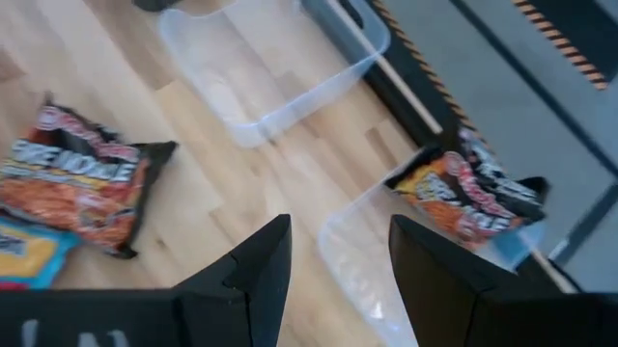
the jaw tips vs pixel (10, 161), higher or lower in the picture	lower
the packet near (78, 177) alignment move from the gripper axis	0.22 meters to the left, 0.04 meters down
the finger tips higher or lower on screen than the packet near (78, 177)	lower
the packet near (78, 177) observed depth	0.27 meters
